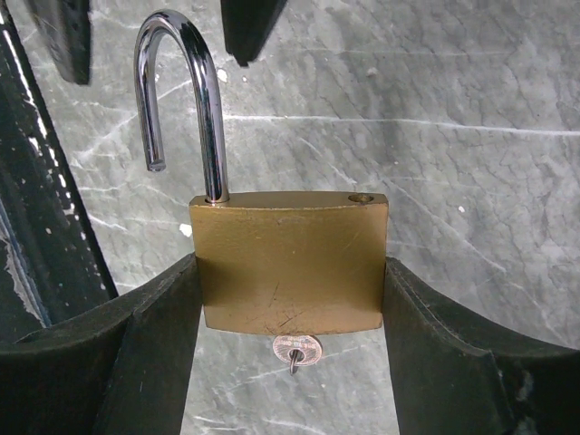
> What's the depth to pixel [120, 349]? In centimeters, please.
about 7.9 cm
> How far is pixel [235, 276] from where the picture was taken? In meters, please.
about 0.136 m
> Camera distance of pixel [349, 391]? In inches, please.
about 10.7 in
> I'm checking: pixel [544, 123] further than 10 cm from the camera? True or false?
true
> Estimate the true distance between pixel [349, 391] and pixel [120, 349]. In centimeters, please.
about 22.7 cm
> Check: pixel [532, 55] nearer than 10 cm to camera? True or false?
false
